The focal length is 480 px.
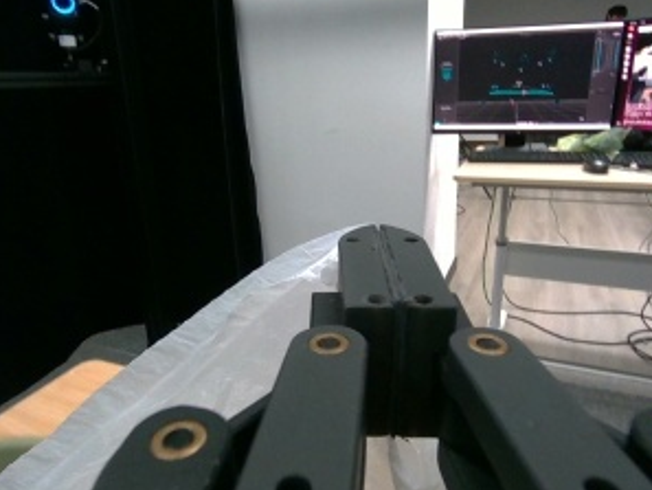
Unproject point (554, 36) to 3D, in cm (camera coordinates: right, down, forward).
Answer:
(75.1, -68.6, 153.5)

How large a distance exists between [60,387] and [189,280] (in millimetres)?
1067

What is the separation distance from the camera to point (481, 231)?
10.067ft

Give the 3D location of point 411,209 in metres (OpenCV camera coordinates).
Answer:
(0.326, -0.133, 1.802)

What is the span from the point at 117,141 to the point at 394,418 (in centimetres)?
161.9

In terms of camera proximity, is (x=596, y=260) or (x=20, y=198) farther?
(x=596, y=260)

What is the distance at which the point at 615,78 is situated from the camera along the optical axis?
151.5 cm

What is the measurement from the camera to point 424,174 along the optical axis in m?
1.744

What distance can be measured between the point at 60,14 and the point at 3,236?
2.080 ft

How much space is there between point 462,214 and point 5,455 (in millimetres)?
3384

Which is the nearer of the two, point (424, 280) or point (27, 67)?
point (424, 280)

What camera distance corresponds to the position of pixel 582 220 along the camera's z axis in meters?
3.058

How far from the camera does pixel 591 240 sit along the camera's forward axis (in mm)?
2705

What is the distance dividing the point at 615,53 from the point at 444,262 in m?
1.080

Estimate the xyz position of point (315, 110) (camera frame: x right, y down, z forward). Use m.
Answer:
(-0.040, -0.508, 1.803)

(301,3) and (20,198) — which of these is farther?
(301,3)

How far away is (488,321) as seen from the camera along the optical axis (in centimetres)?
190.8

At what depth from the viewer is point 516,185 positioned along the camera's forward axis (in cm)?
136.3

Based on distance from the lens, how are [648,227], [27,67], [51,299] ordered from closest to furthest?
1. [27,67]
2. [51,299]
3. [648,227]

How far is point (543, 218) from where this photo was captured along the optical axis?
3.167 metres

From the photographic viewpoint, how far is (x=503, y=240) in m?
1.766

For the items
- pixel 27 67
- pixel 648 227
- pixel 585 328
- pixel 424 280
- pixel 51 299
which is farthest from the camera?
pixel 648 227

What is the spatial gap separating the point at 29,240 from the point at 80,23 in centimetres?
64.5
